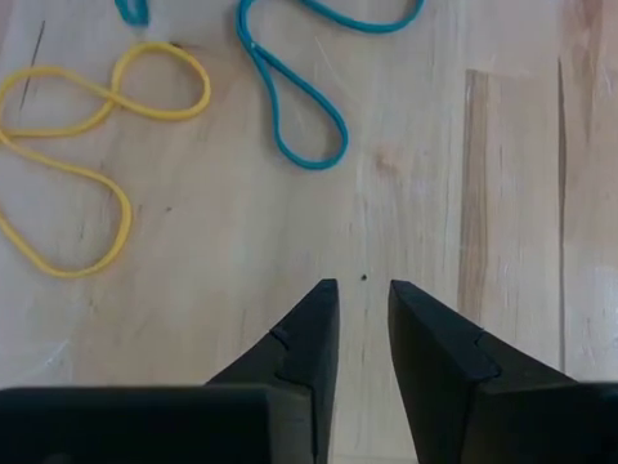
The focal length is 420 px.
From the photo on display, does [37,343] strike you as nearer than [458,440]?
No

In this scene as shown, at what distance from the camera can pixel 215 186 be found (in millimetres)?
157

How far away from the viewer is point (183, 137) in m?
0.16

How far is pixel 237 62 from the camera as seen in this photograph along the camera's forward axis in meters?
0.17

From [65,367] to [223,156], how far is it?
8.9 centimetres

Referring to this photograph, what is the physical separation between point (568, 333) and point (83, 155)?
19.6 centimetres

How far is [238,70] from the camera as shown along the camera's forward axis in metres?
0.16

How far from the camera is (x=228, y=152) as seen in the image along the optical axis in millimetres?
159

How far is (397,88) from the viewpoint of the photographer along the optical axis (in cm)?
17.0

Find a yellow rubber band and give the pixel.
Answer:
(59, 164)

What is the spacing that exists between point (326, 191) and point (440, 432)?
0.338 feet

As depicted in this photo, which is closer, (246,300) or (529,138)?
(246,300)

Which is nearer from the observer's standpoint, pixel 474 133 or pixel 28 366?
pixel 28 366

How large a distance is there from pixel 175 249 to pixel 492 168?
0.421 ft

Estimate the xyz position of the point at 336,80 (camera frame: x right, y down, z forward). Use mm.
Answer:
(11, -61, 168)

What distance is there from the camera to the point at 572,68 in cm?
18.1

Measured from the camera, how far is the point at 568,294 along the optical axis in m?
0.16

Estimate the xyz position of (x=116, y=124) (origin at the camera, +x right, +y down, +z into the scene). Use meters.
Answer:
(-0.070, -0.039, 0.156)
